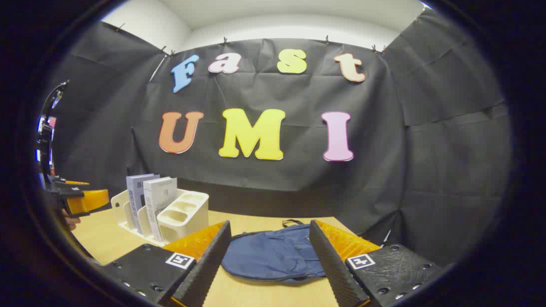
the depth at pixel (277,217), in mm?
807 millimeters
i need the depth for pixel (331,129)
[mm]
812 millimeters
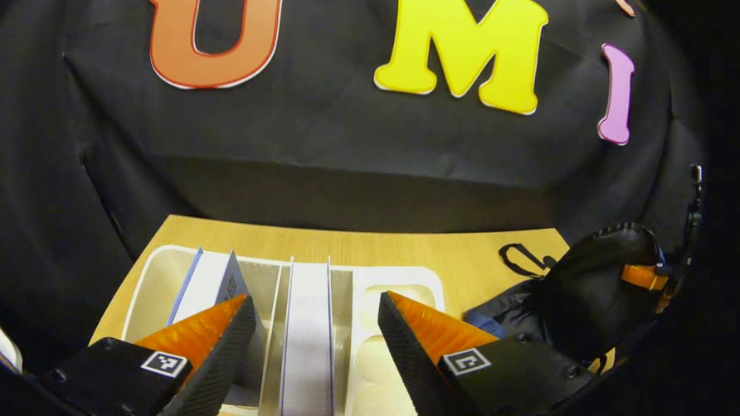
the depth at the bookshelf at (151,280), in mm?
235 millimeters
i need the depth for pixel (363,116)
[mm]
464 millimeters
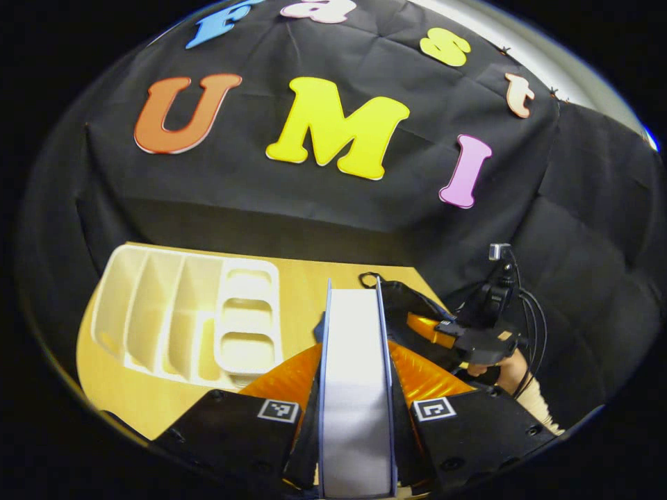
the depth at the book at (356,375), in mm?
99 millimeters
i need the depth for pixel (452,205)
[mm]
710 millimeters
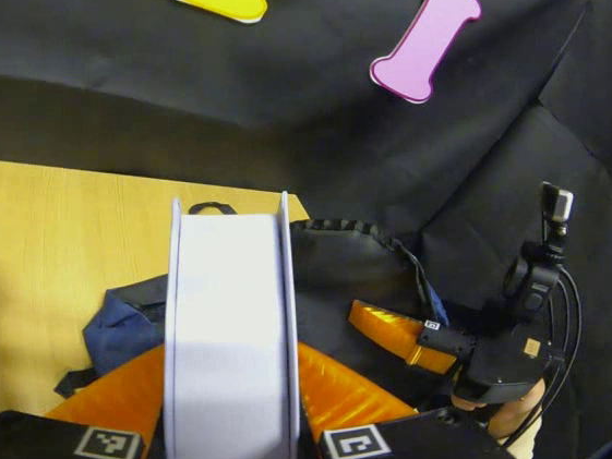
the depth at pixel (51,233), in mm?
403 millimeters
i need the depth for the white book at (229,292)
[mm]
107 millimeters
